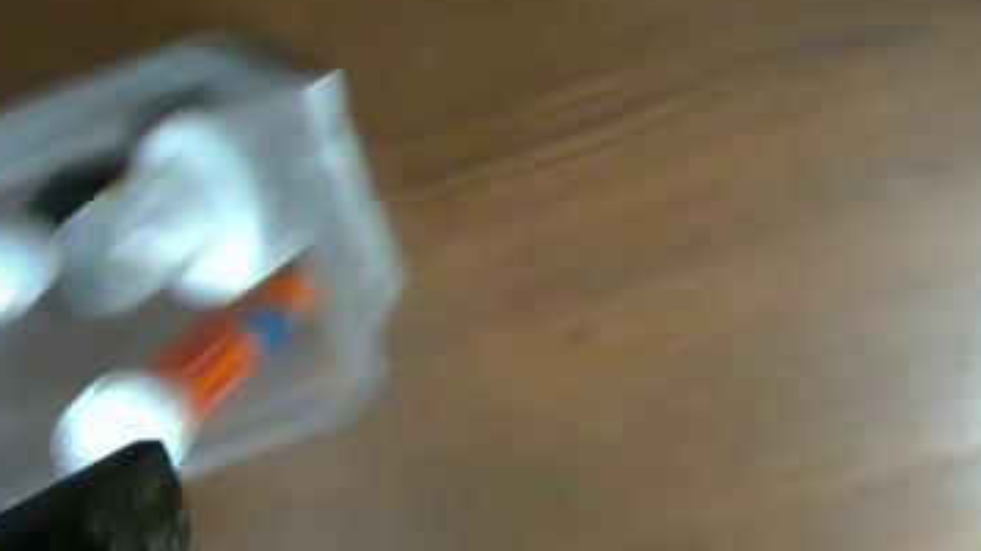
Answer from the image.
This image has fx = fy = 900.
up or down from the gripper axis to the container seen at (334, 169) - down
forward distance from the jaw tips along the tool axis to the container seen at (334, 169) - 0.24 meters
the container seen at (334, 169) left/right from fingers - 0.11 meters left
